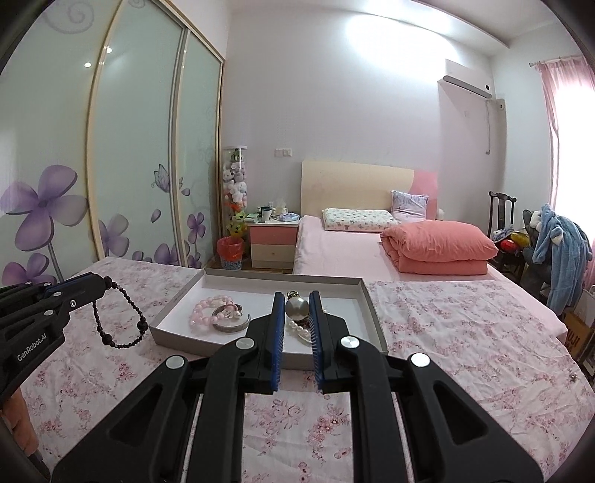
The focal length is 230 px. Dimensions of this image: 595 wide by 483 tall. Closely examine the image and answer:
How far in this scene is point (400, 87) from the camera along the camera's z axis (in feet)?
6.333

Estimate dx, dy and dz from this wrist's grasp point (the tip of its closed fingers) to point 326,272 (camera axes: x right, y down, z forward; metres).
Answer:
(0.155, 0.133, 1.094)

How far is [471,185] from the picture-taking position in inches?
85.84

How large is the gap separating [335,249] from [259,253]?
3.015 ft

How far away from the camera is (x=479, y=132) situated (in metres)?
1.968

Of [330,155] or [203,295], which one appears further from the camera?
[330,155]

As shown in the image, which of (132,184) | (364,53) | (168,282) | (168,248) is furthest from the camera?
(364,53)

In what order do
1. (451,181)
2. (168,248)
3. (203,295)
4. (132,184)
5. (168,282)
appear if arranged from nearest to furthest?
(203,295) < (168,282) < (132,184) < (168,248) < (451,181)

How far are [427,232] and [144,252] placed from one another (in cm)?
175.5

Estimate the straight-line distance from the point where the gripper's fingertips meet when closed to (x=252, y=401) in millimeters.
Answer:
173

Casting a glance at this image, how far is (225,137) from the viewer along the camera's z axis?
7.264 ft

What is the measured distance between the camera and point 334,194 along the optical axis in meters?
2.276

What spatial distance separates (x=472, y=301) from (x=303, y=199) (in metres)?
2.025

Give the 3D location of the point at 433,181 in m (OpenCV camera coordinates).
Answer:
(1.504, -0.660, 2.162)

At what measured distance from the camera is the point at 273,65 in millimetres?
1948

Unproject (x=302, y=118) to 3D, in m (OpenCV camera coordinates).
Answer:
(0.051, -1.262, 2.129)

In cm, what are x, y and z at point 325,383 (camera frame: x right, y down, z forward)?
(0.9, 4.7, 6.5)

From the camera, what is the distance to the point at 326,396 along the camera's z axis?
221 mm

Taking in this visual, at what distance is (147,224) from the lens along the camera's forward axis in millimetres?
1248

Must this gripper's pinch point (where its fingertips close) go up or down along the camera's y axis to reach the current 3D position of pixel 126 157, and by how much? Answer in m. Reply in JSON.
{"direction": "up", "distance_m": 0.514}

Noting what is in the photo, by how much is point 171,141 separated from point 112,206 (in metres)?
0.731

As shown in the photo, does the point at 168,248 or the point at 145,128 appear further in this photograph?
the point at 168,248

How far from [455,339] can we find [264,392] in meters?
0.369

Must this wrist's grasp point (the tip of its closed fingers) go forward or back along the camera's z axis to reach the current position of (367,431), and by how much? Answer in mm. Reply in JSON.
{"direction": "back", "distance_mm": 89}

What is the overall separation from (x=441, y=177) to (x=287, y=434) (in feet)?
9.159

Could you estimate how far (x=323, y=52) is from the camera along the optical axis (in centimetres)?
186.4

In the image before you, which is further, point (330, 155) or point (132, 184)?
point (330, 155)
